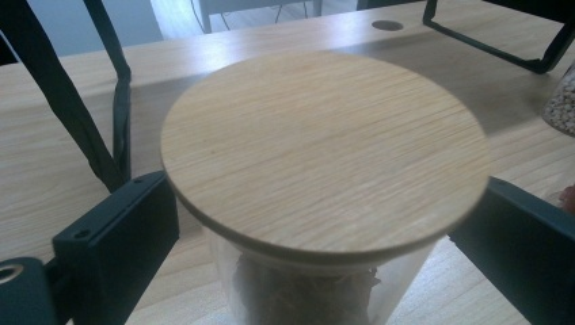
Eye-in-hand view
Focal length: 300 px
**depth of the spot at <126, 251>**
6.7 centimetres

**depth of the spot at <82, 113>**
15.6 centimetres

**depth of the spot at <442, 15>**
47.6 centimetres

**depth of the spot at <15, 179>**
21.7 centimetres

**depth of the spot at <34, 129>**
26.4 centimetres

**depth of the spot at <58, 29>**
131.7 centimetres

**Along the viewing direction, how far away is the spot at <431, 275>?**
15.6 centimetres

